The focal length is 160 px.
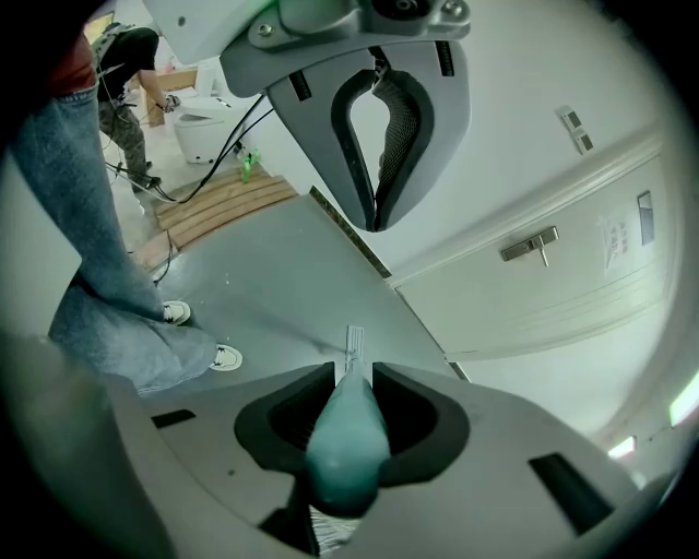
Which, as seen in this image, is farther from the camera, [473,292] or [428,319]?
[428,319]

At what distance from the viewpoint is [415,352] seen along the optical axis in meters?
1.406

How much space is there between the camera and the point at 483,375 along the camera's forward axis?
151.5 cm

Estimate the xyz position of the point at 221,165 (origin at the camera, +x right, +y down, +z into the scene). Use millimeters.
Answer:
(-1363, -1196, 1258)

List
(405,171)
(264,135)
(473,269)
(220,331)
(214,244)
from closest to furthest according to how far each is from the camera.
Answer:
1. (405,171)
2. (220,331)
3. (214,244)
4. (473,269)
5. (264,135)

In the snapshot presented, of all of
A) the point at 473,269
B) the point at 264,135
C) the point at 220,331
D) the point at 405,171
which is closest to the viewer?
the point at 405,171

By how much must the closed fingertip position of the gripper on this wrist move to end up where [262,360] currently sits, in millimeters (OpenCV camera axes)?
(-471, 391, 672)

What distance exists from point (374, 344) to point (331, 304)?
454mm

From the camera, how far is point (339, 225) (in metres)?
1.407

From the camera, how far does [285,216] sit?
1164 millimetres

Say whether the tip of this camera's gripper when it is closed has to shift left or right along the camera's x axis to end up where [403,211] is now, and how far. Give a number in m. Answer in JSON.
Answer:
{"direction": "right", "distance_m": 0.041}

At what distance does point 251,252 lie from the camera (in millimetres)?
945

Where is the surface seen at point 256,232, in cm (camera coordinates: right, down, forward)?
(-64.0, -31.8, 100.3)

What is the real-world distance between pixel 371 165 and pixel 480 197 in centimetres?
71.5

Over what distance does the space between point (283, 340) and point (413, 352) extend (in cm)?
113.4

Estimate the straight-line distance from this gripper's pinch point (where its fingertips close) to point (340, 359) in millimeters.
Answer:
1026

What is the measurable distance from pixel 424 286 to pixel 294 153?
1.620 meters

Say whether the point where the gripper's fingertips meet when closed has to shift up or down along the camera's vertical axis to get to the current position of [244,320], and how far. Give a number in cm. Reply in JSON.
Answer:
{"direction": "down", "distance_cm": 17.4}

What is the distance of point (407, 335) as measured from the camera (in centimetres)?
142.1

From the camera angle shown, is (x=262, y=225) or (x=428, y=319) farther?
(x=428, y=319)

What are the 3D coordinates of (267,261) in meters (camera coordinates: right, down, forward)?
(-0.534, -0.112, 0.981)

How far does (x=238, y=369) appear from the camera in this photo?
2.291 feet

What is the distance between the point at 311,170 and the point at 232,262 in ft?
3.190

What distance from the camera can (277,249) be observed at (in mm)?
1046

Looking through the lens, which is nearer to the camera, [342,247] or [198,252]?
[198,252]

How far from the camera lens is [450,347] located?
1514 millimetres

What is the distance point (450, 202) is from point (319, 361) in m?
1.263
